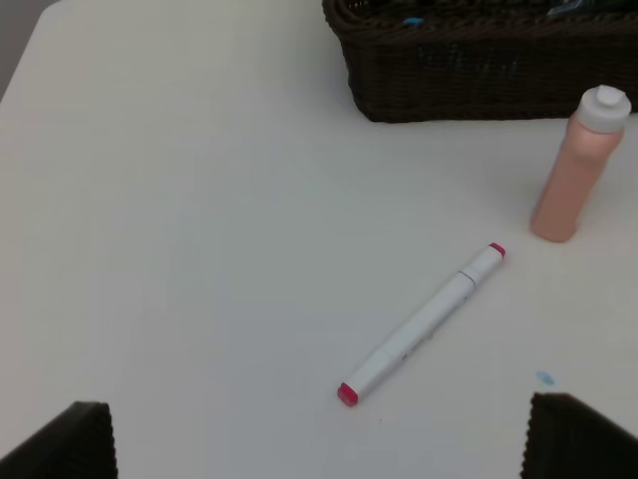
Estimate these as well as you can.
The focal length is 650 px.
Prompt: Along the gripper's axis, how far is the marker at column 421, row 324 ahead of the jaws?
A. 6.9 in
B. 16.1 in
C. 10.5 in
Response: C

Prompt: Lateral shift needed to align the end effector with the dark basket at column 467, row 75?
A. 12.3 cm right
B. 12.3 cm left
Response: A

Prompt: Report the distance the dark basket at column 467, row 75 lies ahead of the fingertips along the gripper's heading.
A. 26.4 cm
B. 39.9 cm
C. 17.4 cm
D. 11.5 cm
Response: B

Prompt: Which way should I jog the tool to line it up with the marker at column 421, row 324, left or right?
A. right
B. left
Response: A

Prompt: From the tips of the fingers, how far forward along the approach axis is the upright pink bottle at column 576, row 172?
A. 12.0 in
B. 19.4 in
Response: A

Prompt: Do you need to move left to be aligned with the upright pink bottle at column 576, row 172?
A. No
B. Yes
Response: A

